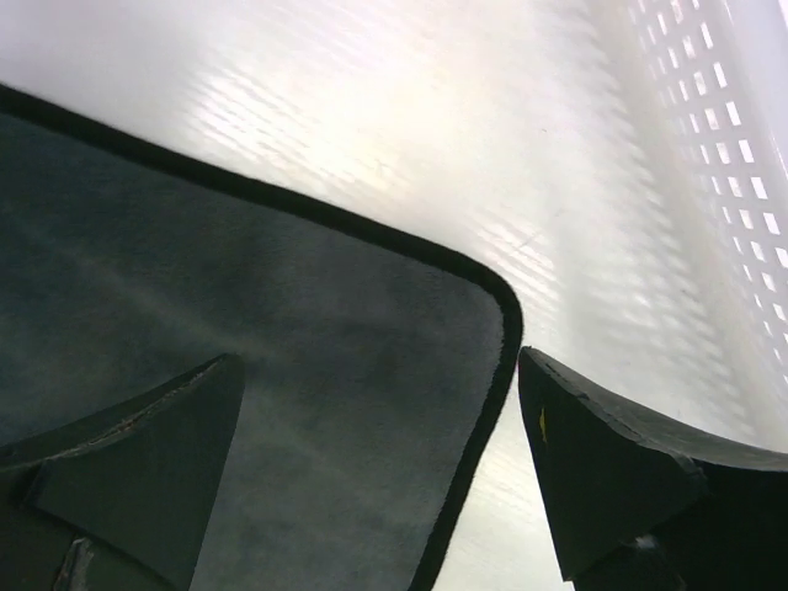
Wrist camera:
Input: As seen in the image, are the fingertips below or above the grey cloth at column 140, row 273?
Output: Below.
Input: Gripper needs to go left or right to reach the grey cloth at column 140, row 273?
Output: Left.
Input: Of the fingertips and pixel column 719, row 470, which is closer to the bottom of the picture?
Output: Pixel column 719, row 470.
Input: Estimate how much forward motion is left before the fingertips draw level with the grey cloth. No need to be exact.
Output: About 0.06 m.
